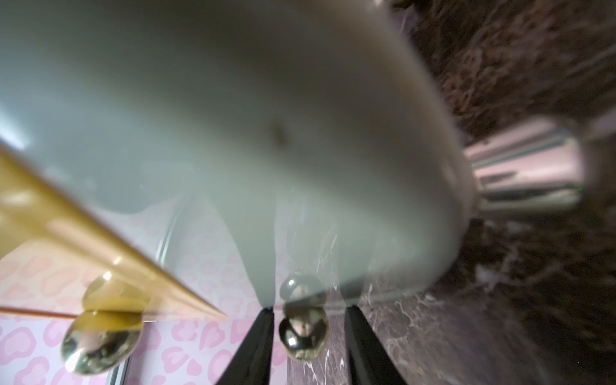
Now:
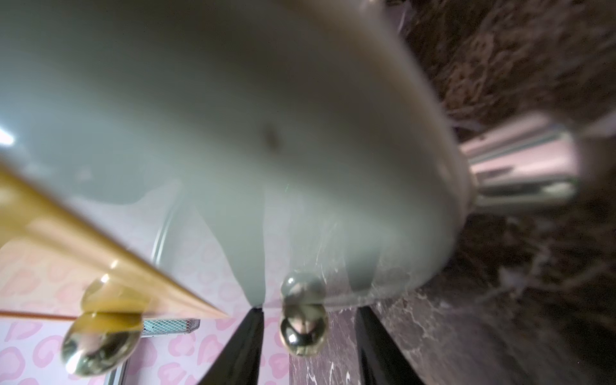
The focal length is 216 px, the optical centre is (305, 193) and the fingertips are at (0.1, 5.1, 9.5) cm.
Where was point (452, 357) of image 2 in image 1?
[434, 344]
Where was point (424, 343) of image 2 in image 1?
[410, 331]
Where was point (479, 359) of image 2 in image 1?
[455, 345]
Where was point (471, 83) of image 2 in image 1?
[461, 94]
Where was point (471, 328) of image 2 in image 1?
[451, 318]
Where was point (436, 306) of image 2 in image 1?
[422, 299]
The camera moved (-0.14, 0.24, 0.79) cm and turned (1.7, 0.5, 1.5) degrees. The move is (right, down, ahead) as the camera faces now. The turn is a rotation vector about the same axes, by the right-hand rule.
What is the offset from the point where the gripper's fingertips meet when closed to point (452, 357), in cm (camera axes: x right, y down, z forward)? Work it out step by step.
In image 1: (434, 344)
Lens distortion: small
Corrected for the turn = (434, 344) rotated by (-1.7, -0.5, -1.5) degrees = (438, 349)
Parallax in x = 438 - 452 = -14 px
Pixels from centre = 438 - 305 = 133 px
Depth = (focal length * move right - pixels from centre * move ahead) / parallax = (216 * (-0.14) - 133 * 0.79) / (-14) = (-30.24 - 105.07) / (-14) = -135.31 / (-14) = 9.7 cm
Right of the camera ~ 6.6 cm
Down from the camera ~ 6.9 cm
Offset = (right, down, depth) - fingertips = (6.6, 6.9, 9.7) - (0.1, 5.1, 9.5) = (6.5, 1.8, 0.2) cm
Between the fingers? no
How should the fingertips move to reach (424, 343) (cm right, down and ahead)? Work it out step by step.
In image 1: (410, 331)
Lens distortion: small
Corrected for the turn = (410, 331) rotated by (-1.7, -0.5, -1.5) degrees = (413, 337)
Parallax in x = 413 - 424 = -11 px
Pixels from centre = 413 - 305 = 108 px
Depth = (focal length * move right - pixels from centre * move ahead) / parallax = (216 * (-0.14) - 108 * 0.79) / (-11) = (-30.24 - 85.32) / (-11) = -115.56 / (-11) = 10.5 cm
Right of the camera ~ 5.8 cm
Down from the camera ~ 6.8 cm
Offset = (right, down, depth) - fingertips = (5.8, 6.8, 10.5) - (0.1, 5.1, 9.5) = (5.7, 1.7, 1.0) cm
Between the fingers? no
